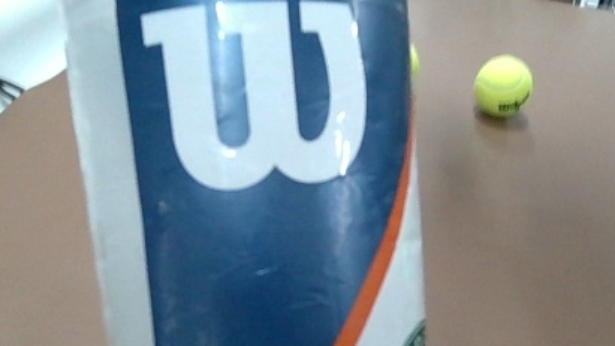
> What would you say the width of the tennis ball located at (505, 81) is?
About 6.6 cm
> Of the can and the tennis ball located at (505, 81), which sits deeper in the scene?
The tennis ball
